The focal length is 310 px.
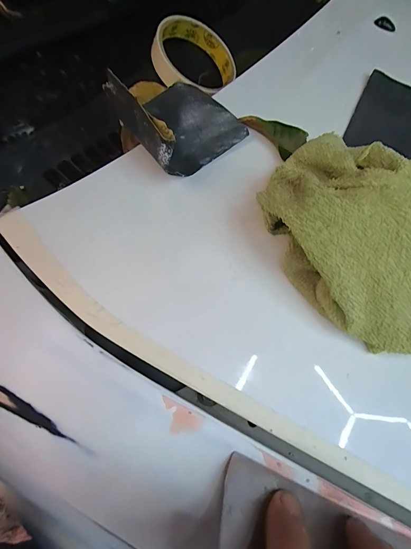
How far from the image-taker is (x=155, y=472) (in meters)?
0.161

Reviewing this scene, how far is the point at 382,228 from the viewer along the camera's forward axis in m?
0.158

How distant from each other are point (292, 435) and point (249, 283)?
0.286ft

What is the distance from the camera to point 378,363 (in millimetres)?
181

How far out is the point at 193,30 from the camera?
321 millimetres

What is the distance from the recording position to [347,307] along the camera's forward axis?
164 mm

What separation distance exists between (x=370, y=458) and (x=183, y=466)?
0.097m

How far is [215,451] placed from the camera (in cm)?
16.0

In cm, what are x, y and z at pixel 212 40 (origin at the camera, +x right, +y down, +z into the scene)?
(0.7, -24.3, 32.5)

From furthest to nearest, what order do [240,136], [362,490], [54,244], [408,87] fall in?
[408,87] > [240,136] > [54,244] > [362,490]

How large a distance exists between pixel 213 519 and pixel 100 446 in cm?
6.9

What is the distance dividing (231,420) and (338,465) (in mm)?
59

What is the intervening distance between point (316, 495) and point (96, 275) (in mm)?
165

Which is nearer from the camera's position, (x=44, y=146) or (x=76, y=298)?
(x=76, y=298)

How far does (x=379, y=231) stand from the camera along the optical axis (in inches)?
6.24

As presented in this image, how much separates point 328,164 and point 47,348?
0.199 meters

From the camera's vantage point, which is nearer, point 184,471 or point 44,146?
point 184,471

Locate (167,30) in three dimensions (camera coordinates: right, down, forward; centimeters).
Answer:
(-3.7, -23.7, 30.4)

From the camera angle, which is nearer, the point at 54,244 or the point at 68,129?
the point at 54,244

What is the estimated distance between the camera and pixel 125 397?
166 mm

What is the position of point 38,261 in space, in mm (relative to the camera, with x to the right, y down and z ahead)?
(-98, -8, 183)

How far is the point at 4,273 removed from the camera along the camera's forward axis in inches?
7.07

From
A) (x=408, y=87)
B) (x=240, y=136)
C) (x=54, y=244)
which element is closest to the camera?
(x=54, y=244)
